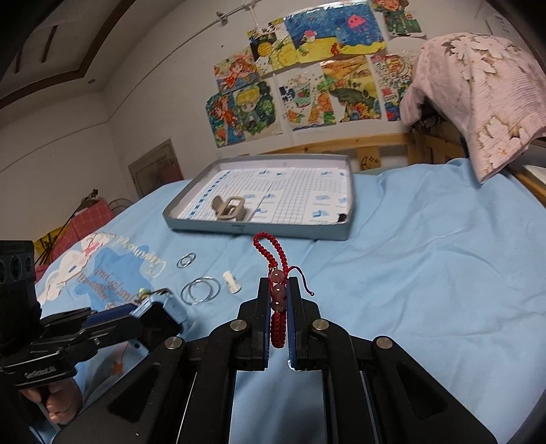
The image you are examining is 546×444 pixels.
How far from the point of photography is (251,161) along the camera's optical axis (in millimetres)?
518

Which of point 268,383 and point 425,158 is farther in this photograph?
point 425,158

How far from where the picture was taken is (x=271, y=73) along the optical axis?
3.160 feet

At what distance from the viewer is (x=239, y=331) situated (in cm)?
7.0

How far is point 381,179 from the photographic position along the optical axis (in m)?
0.37

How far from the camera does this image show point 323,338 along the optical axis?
0.07 metres

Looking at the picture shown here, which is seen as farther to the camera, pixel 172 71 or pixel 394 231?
pixel 172 71

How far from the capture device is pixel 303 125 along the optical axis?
1.07m

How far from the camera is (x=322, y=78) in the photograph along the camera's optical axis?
0.88 metres

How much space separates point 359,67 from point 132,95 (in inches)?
79.57

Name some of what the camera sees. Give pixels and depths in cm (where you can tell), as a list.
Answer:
- blue bedsheet (427,273): 14.9 cm
- beige buckle (229,206): 35.8 cm
- shallow grey tray (257,228)

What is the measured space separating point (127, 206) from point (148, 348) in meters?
2.35

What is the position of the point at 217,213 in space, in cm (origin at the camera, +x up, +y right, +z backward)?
(2.9, -9.7, -35.1)

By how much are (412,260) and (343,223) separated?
4.59 inches

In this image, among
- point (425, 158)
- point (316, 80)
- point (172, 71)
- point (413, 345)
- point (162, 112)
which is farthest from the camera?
point (162, 112)

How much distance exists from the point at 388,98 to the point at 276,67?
2.092ft

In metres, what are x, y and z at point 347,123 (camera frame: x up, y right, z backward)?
(0.568, 0.383, -0.964)

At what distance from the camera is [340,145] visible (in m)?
1.00
